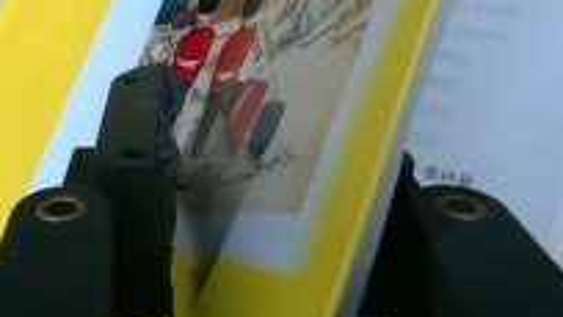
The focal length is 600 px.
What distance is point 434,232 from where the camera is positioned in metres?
0.075

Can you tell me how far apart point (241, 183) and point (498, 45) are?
0.268ft

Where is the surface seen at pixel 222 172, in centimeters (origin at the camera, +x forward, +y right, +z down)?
(9.7, -1.0, 0.2)

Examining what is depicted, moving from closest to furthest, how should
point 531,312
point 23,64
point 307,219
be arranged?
point 531,312, point 307,219, point 23,64

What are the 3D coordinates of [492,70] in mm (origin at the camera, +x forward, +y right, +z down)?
(144, 47, -20)

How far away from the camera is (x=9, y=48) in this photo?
14.2cm

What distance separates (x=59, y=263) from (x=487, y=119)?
10.6 centimetres

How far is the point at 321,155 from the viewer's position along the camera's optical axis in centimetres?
8.6

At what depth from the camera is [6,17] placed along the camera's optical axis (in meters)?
0.147

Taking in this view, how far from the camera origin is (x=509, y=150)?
0.139 meters

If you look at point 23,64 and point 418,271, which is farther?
point 23,64

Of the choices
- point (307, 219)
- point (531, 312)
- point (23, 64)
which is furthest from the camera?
point (23, 64)

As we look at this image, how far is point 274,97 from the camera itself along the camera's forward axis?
95 millimetres

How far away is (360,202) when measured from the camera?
0.260 ft

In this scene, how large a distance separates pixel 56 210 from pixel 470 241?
0.166 feet

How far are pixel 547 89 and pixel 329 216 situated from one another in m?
0.083

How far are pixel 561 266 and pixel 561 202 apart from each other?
0.043ft

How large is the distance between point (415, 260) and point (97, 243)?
0.038m

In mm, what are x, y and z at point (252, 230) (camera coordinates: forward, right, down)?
(89, -5, 10)

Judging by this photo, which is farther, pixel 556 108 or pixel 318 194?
pixel 556 108

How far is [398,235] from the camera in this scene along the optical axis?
82 millimetres

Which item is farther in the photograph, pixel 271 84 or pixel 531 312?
pixel 271 84

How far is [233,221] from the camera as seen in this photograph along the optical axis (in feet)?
0.301
